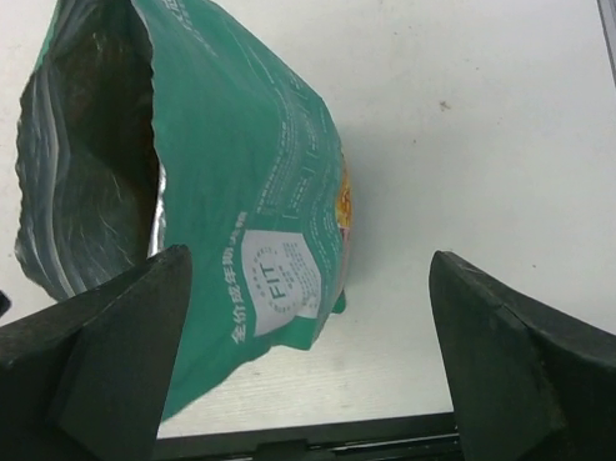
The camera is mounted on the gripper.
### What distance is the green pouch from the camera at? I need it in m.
0.159 m.

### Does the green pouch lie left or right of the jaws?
Left.

